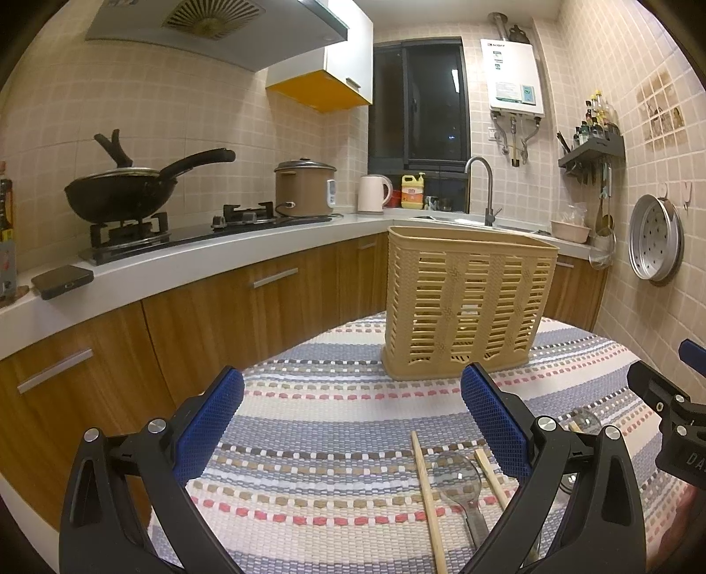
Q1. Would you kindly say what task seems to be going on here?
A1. The grippers seem to be set up to sort the utensils on the table, perhaps into the slotted basket.

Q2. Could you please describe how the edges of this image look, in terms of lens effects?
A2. Curved, with dark corners

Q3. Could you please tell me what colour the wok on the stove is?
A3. Black

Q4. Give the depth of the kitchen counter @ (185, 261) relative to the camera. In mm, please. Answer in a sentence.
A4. The distance from the camera to the kitchen counter @ (185, 261) is 362 mm.

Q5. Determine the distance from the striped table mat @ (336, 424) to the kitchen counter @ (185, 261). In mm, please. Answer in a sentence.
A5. Measured in 3D, the distance from the striped table mat @ (336, 424) to the kitchen counter @ (185, 261) is 329 mm.

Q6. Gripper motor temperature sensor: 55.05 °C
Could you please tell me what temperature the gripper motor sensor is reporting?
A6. The gripper motor temperature sensor is reporting 55.05 °C.

